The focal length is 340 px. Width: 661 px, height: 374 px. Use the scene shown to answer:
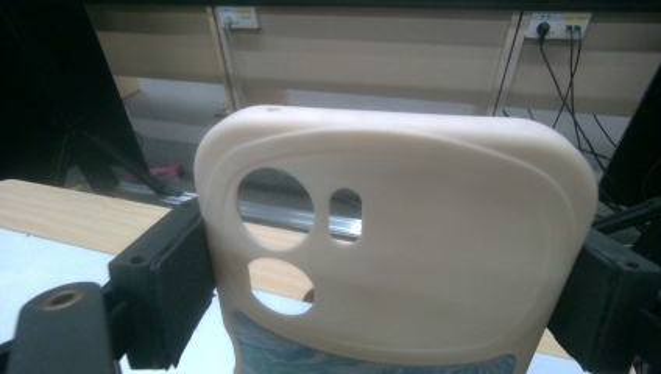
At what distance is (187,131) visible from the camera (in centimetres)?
193.1

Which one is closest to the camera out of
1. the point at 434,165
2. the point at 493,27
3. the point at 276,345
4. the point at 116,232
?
the point at 434,165

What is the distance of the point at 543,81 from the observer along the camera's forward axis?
1231 mm

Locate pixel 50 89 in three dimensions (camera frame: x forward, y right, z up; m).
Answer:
(1.167, -0.971, 0.339)

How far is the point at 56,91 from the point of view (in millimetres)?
1183

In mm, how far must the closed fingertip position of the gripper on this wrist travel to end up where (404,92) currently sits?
1395

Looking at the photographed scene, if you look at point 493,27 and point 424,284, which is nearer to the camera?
point 424,284

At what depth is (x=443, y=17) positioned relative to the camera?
120.6 centimetres

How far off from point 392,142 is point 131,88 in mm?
2838

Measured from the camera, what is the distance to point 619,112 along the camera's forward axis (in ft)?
4.05

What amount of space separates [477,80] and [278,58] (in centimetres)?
82.9

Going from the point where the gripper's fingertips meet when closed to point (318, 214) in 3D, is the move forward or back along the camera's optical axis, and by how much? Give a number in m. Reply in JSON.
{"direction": "back", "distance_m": 0.040}

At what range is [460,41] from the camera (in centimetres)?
123.5

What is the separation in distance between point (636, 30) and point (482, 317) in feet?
4.87

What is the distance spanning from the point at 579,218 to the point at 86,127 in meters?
1.60

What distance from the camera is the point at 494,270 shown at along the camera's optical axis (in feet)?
0.23

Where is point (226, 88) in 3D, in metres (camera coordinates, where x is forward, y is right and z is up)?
(1.622, -0.496, 0.475)

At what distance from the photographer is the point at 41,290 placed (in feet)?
1.06

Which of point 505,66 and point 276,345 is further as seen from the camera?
point 505,66

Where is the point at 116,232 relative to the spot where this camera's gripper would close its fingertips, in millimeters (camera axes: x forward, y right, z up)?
(296, -268, -49)

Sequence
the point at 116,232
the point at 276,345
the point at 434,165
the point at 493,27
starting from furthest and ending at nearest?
the point at 493,27 > the point at 116,232 > the point at 276,345 > the point at 434,165

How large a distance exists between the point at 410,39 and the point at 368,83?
0.24 metres

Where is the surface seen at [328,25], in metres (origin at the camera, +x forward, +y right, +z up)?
(1.340, -0.008, 0.641)

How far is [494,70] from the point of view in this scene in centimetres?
126.2

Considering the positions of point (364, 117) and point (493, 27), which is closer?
point (364, 117)

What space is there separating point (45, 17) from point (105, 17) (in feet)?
2.01

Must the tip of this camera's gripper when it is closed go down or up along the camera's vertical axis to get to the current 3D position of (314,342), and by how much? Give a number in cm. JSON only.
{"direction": "down", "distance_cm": 3.2}
